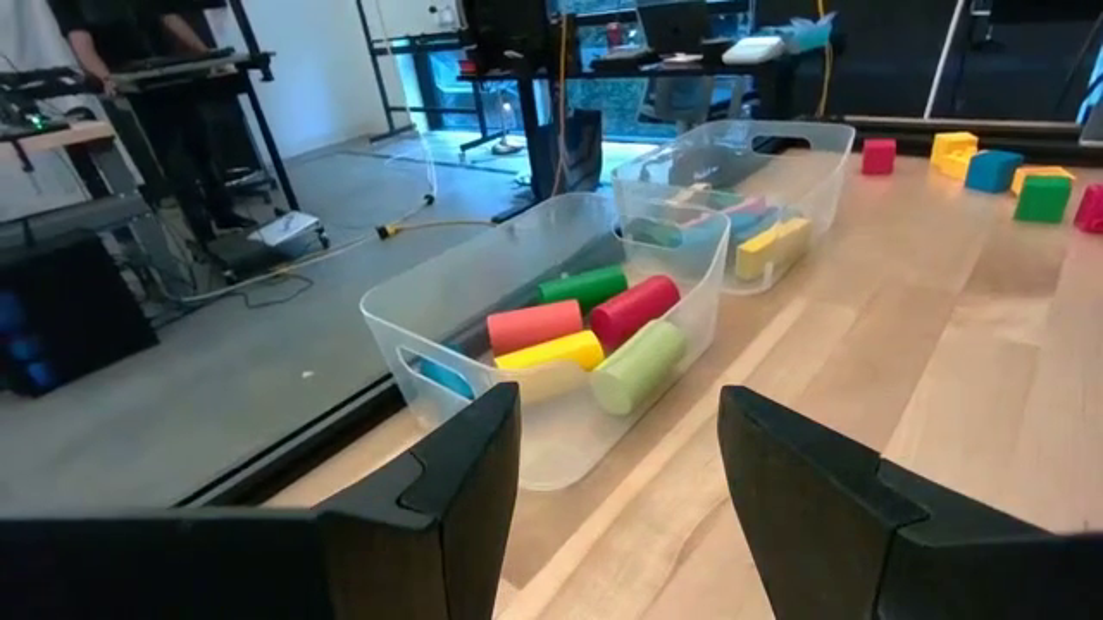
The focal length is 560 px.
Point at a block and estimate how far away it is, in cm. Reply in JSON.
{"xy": [1043, 198], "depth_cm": 44.9}
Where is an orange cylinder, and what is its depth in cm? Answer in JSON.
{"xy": [523, 328], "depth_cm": 35.9}
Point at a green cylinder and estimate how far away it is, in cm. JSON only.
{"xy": [633, 371], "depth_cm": 30.4}
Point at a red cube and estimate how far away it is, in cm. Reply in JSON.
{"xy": [879, 148], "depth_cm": 58.6}
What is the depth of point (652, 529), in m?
0.250
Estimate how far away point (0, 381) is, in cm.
206.0
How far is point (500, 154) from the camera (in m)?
4.069
